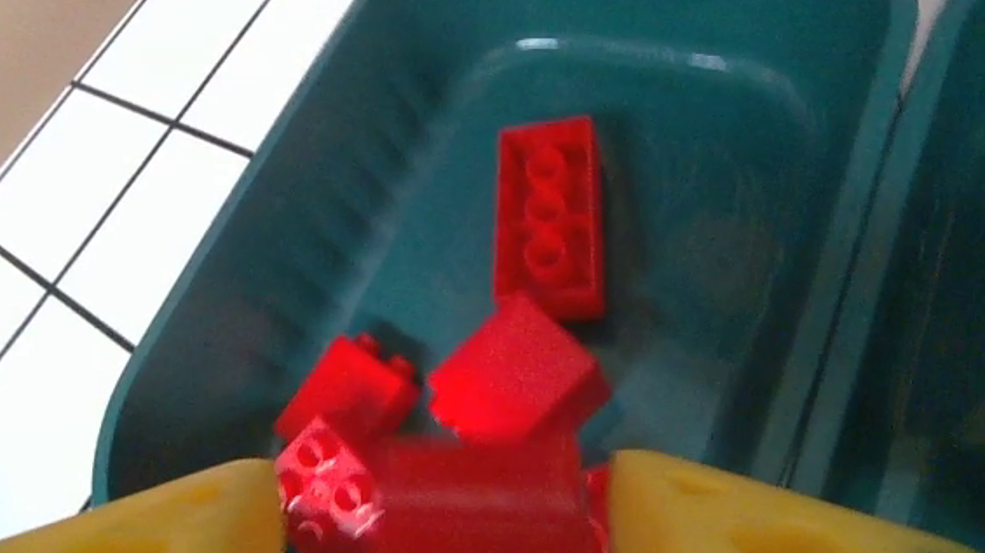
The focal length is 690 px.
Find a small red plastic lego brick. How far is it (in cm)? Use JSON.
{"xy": [550, 255], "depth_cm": 21.6}
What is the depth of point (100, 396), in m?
0.29
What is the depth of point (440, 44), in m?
0.27
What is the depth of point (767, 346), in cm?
19.1
